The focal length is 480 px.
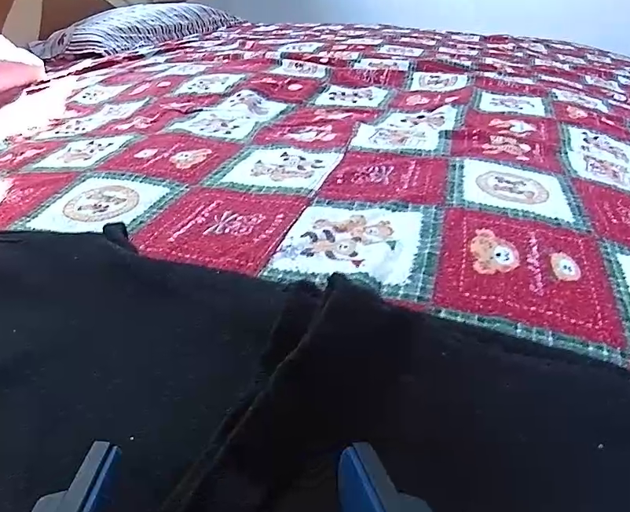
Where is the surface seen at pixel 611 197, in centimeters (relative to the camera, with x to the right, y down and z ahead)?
(22.4, -5.1, 31.0)

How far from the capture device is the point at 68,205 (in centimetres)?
30.2

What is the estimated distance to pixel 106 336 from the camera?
0.585 ft

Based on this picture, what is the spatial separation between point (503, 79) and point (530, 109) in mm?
181

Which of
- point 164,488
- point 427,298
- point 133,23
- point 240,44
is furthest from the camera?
point 133,23

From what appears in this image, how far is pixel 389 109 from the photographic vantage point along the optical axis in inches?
19.63

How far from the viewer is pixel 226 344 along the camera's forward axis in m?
0.172

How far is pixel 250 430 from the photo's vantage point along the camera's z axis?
136 millimetres

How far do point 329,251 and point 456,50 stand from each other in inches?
32.09

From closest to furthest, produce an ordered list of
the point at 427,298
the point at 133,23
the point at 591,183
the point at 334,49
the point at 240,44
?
1. the point at 427,298
2. the point at 591,183
3. the point at 334,49
4. the point at 240,44
5. the point at 133,23

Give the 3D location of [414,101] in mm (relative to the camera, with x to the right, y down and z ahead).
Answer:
(117, -176, 523)

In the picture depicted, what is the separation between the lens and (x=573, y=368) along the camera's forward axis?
0.501 ft

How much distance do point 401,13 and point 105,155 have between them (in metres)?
2.106

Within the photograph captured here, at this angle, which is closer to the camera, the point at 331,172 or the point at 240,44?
the point at 331,172

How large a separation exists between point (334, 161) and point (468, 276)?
0.567 ft

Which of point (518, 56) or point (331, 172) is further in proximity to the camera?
point (518, 56)

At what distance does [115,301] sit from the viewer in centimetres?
19.3

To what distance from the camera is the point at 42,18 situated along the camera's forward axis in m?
1.196

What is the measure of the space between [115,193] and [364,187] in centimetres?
17.1

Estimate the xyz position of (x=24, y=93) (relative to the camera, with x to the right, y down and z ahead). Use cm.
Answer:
(-53.1, -33.2, 76.3)

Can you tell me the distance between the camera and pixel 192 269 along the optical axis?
0.667ft

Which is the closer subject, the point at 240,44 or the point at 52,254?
the point at 52,254

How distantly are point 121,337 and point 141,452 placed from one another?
0.181 feet
